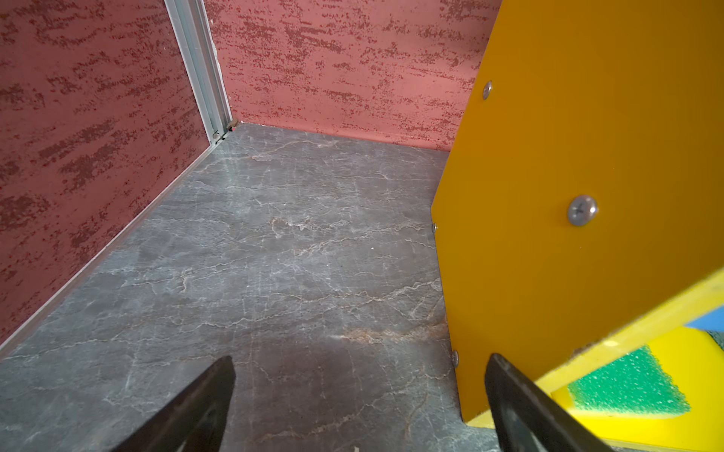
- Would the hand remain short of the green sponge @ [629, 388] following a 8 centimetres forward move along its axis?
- nope
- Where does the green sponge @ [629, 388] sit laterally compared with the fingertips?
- 6.6 inches right
